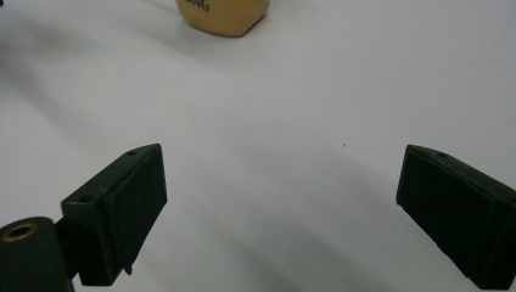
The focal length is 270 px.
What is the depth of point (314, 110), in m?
0.178
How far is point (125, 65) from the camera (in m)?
0.221
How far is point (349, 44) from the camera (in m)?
0.217
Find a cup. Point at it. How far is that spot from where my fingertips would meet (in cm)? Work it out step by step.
Where the fingertips would meet: at (278, 161), depth: about 11.2 cm
Cup: at (222, 15), depth: about 21.2 cm
Ahead = object depth - fingertip depth = 21.2 - 11.2 = 10.0 cm
Right of the fingertips: about -3.7 cm
Down from the fingertips: about -11.2 cm
Distance = sqrt(ahead^2 + right^2 + down^2) = sqrt(10.0^2 + (-3.7)^2 + (-11.2)^2) = 15.5 cm
